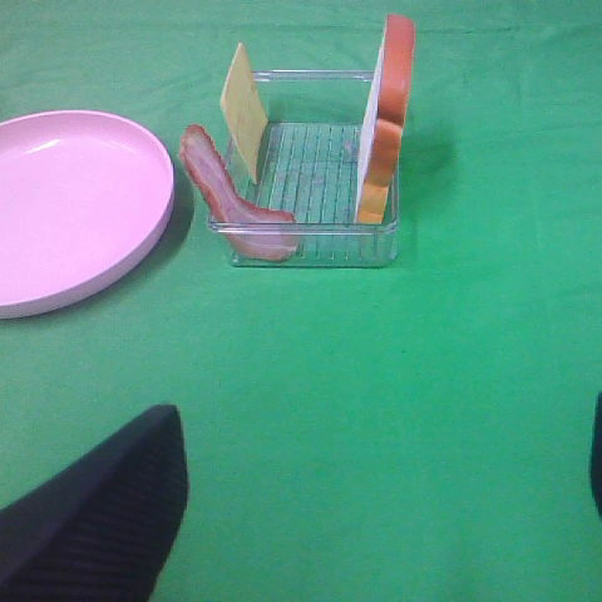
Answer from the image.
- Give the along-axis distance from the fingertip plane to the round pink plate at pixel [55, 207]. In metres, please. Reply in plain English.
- Projected onto the approach axis, the distance from the fingertips to the round pink plate comes to 0.376 m.
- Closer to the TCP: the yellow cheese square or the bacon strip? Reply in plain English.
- Out of the yellow cheese square and the bacon strip, the TCP is closer to the bacon strip.
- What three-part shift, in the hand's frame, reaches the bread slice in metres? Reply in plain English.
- The move that takes the tool tip to the bread slice, in its own frame, is 0.012 m to the right, 0.026 m up and 0.320 m forward.
